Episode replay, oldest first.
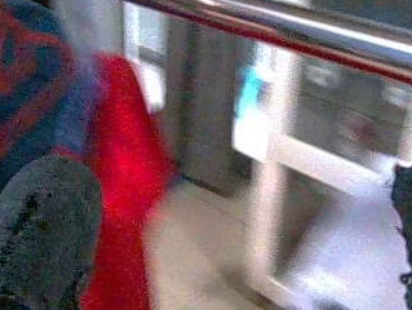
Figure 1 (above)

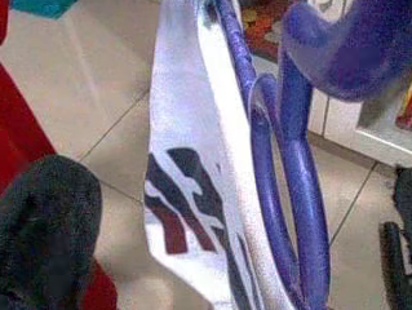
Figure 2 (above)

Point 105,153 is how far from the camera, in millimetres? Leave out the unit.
1125

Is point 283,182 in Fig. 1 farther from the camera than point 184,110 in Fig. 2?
Yes

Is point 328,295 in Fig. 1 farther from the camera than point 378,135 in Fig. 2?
No

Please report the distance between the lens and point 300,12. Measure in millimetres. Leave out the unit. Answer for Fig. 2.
64

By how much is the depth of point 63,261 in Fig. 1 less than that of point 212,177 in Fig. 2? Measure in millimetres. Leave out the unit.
242

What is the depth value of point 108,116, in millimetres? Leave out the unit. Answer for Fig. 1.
410

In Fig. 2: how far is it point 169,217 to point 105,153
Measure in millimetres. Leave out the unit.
749

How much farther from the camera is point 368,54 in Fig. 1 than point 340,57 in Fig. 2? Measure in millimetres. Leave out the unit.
186

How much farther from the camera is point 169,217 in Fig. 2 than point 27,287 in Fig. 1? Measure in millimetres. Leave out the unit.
334

